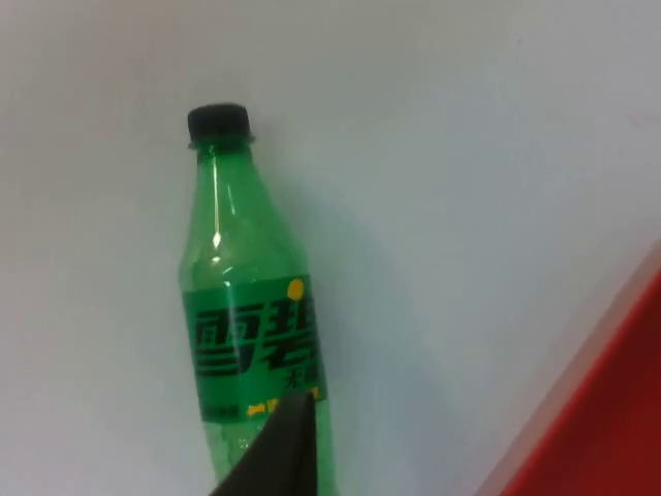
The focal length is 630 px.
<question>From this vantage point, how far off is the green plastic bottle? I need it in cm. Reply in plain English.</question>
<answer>27.5 centimeters or so.</answer>
